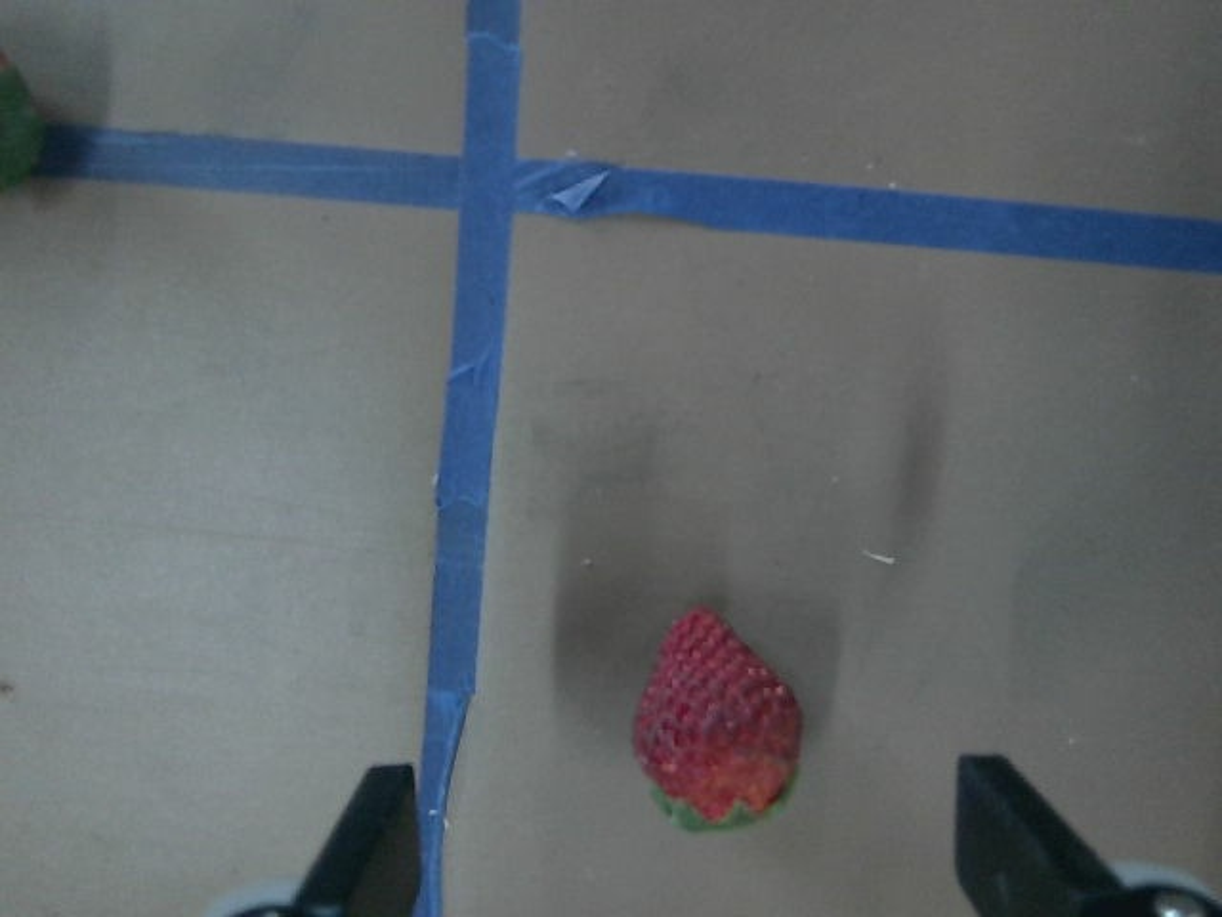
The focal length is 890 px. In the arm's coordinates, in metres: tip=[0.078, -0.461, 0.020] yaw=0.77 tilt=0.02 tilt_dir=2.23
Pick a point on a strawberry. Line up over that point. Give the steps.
Strawberry: pixel (718, 721)
Going straight down, the gripper lands at: (681, 780)
Gap right in the image ≈ 0.008 m
Gap up in the image ≈ 0.012 m
Image right, in the arm's axes = (cos(yaw), sin(yaw)) = (cos(0.77), sin(0.77)) = (0.718, 0.696)
Image up, in the arm's axes = (-sin(yaw), cos(yaw)) = (-0.696, 0.718)
Move = gap right × image right + gap up × image up = 0.008 × (0.718, 0.696) + 0.012 × (-0.696, 0.718) = (-0.003, 0.014) m
New position = tip + move = (0.078, -0.461) + (-0.003, 0.014) = (0.075, -0.447) m
Length of the move = √((-0.003)² + 0.014²) = 0.014 m
Lined up before moving (within 0.02 m)? 0.014 < 0.02, so yes
